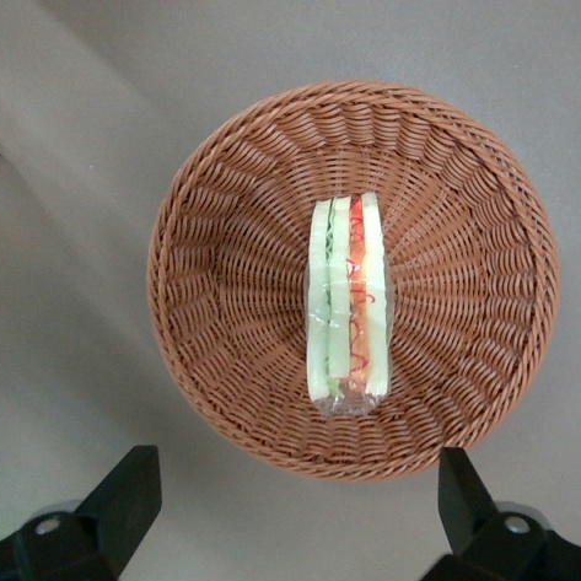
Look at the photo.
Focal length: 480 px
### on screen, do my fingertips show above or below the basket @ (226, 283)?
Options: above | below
below

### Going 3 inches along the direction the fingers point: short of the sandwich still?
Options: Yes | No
Yes

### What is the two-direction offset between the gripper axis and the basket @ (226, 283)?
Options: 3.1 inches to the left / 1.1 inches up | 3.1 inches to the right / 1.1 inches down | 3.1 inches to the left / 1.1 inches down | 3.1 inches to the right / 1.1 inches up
3.1 inches to the left / 1.1 inches up

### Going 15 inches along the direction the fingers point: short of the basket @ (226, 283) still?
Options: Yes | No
No

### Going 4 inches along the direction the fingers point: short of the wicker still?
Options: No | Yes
Yes

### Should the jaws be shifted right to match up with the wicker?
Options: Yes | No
No

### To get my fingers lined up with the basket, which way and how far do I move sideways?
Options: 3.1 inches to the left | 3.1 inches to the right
3.1 inches to the left

